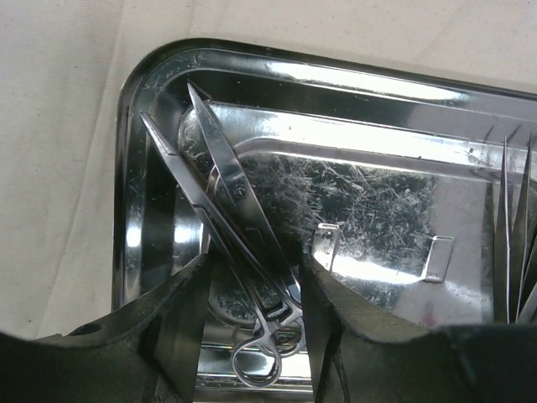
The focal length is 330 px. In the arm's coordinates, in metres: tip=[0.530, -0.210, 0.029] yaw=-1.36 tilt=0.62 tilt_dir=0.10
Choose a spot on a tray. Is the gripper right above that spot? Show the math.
Tray: at (336, 75)
Where the gripper would land: (255, 258)
Gap right in the image ≈ 0.033 m
Gap up in the image ≈ 0.080 m
Image right, in the arm's axes = (cos(yaw), sin(yaw)) = (cos(-1.36), sin(-1.36)) = (0.209, -0.978)
Image up, in the arm's axes = (-sin(yaw), cos(yaw)) = (0.978, 0.209)
Move = gap right * image right + gap up * image up = 0.033 * (0.209, -0.978) + 0.080 * (0.978, 0.209) = (0.085, -0.016) m
Target = tip + move = (0.530, -0.210) + (0.085, -0.016) = (0.615, -0.226) m
Length of the move = sqrt(0.085^2 + (-0.016)^2) = 0.086 m
Lined up (within 0.02 m)? 0.086 >= 0.02, so no
